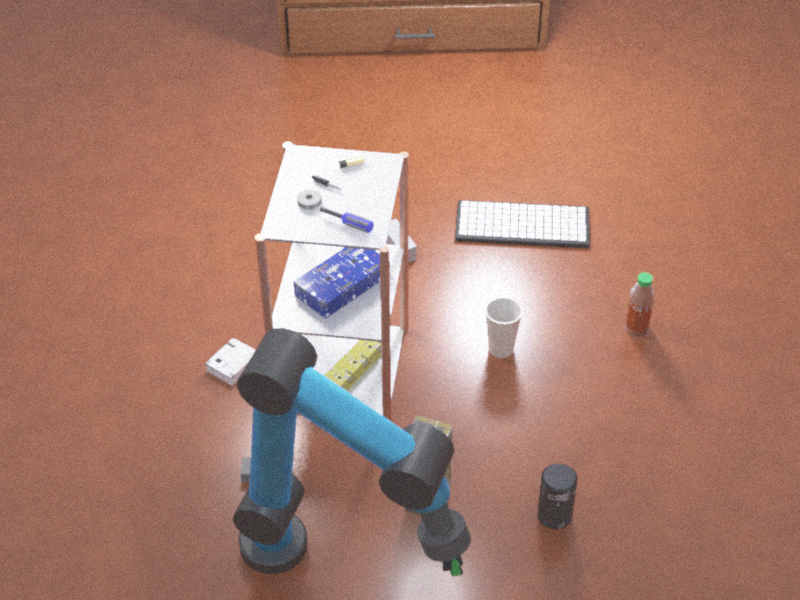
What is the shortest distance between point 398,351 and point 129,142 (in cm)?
95.5

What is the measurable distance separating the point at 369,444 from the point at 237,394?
68.4cm

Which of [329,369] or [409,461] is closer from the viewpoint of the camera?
[409,461]

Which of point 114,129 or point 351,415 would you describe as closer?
point 351,415

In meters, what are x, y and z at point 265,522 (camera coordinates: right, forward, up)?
(-0.235, 2.484, -0.388)

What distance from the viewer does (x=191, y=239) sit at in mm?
3216

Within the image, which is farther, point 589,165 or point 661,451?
point 589,165

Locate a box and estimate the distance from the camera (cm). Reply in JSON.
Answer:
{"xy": [338, 280], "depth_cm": 272.1}

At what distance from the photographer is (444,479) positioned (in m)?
2.34

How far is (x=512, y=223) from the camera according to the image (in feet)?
10.58

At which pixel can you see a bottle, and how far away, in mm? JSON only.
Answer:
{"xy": [640, 306], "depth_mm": 2936}

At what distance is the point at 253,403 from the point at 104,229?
3.698 feet

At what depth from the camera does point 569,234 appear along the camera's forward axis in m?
3.20

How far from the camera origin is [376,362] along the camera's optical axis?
2.94 metres

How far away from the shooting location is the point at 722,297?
3082 mm

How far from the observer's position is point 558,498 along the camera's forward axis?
2.58 metres

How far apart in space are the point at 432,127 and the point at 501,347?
2.558ft

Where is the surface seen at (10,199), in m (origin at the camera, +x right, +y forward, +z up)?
(-0.906, 3.314, 0.234)

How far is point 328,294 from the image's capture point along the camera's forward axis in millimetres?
2695
